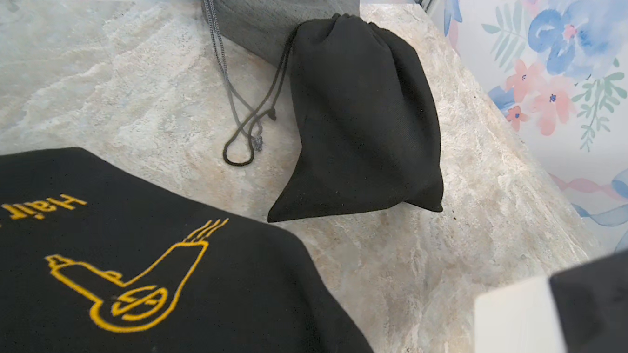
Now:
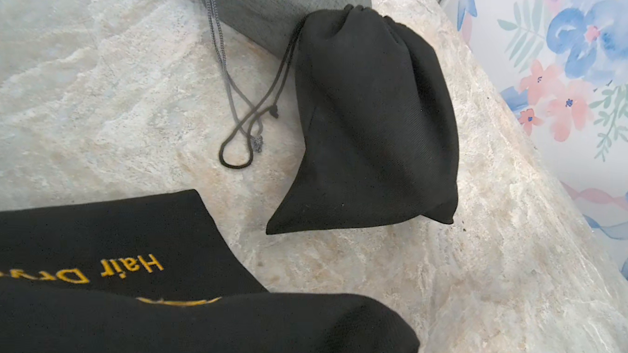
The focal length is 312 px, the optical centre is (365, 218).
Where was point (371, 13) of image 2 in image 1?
[356, 20]
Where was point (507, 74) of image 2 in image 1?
[493, 74]
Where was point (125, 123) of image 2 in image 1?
[138, 127]
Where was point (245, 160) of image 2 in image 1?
[247, 158]
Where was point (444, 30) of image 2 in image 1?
[430, 36]
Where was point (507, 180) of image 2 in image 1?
[495, 172]
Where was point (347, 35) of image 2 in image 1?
[334, 41]
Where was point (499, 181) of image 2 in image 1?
[487, 173]
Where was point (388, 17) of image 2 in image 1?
[372, 24]
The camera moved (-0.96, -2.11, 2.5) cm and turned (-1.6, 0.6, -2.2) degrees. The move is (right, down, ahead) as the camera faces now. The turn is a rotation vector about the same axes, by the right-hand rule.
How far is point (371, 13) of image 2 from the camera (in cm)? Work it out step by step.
In image 1: (356, 20)
Lens distortion: small, but non-square pixels can throw off triangulation
Estimated depth ≈ 26.3 cm
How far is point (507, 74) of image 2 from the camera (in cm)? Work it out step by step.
In image 1: (493, 74)
Lens distortion: small, but non-square pixels can throw off triangulation
Estimated depth ≈ 61.7 cm
